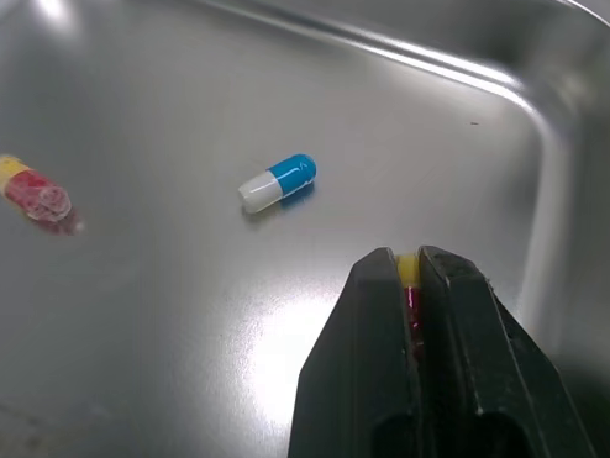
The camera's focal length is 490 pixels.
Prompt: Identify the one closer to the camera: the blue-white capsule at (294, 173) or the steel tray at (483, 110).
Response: the blue-white capsule

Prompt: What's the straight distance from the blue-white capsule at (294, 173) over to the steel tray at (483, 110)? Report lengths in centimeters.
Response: 5.9 centimeters

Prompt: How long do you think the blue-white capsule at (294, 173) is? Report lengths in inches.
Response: 0.7 inches

